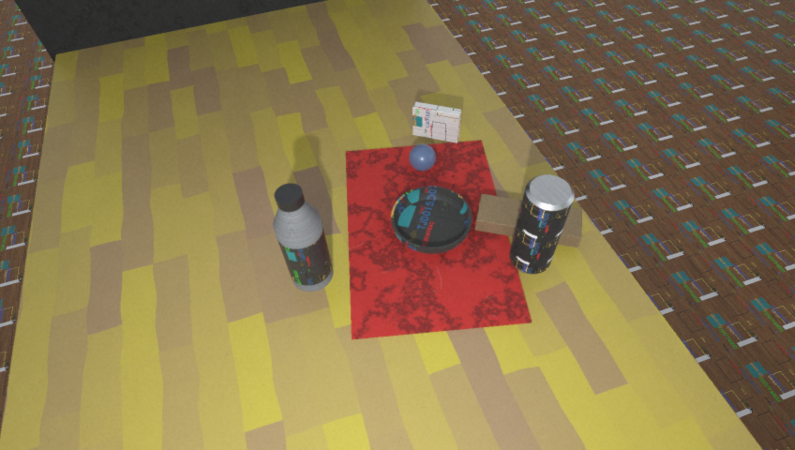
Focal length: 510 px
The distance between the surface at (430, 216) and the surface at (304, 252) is 20.2 cm.
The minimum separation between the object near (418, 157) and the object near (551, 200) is 17.2 cm.
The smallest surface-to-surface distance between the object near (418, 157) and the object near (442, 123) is 4.5 cm.
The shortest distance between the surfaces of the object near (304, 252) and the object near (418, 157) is 19.2 cm.
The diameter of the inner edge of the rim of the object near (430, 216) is 10.3 cm.
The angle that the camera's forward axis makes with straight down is 38 degrees.
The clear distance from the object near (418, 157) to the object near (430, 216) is 4.3 cm.
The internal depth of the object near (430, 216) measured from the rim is 1.8 cm.
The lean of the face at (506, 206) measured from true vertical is 90 degrees.
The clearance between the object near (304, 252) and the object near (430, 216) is 9.1 cm.
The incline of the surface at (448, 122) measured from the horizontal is 90 degrees.
